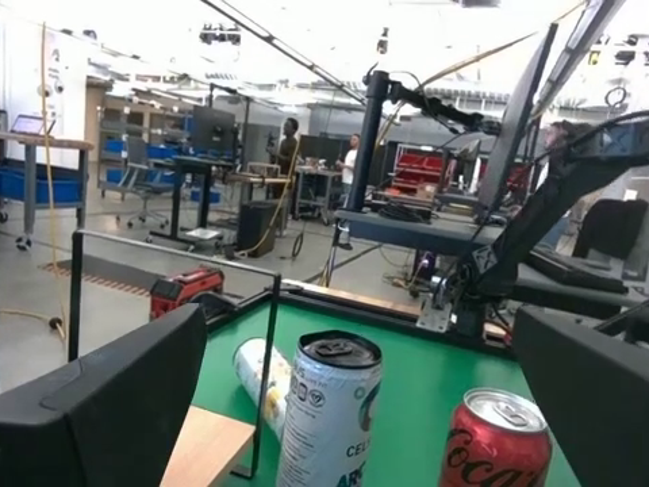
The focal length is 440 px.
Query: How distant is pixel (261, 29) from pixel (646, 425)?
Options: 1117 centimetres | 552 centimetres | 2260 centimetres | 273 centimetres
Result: 552 centimetres
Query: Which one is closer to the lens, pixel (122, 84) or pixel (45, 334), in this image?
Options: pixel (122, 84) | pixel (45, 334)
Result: pixel (45, 334)
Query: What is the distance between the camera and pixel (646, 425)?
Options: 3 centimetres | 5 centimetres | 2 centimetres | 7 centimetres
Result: 7 centimetres
